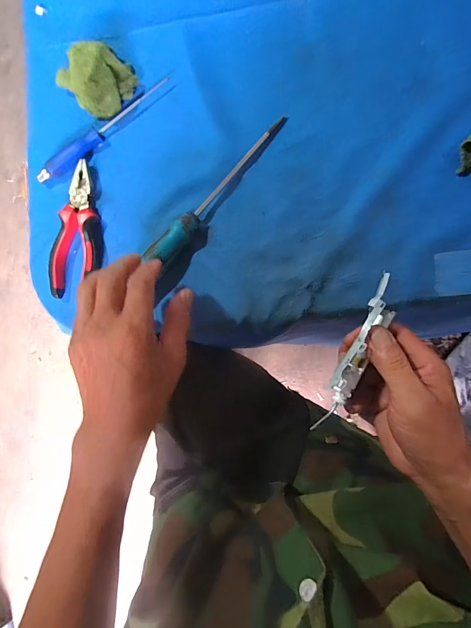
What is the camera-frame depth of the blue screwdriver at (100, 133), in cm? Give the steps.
Edge pixels: (40, 182), (170, 76)
Real size across the line of sight: about 20.0 cm
Size in the image = sqrt((170 - 40)^2 + (182 - 76)^2) = 168 px
Focal length: about 330 px
Depth = focal length * real size / size in the image = 330 * 20.0 / 168 = 39.3 cm
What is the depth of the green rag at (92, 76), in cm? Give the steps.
Edge pixels: (68, 48), (129, 101)
Real size across the line of sight: about 9.2 cm
Size in the image = sqrt((129 - 68)^2 + (101 - 48)^2) = 81 px
Depth = focal length * real size / size in the image = 330 * 9.2 / 81 = 37.5 cm
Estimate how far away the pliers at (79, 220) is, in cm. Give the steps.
Edge pixels: (84, 158), (61, 298)
Real size across the line of sight: about 16.4 cm
Size in the image = sqrt((84 - 61)^2 + (298 - 158)^2) = 142 px
Depth = focal length * real size / size in the image = 330 * 16.4 / 142 = 38.1 cm
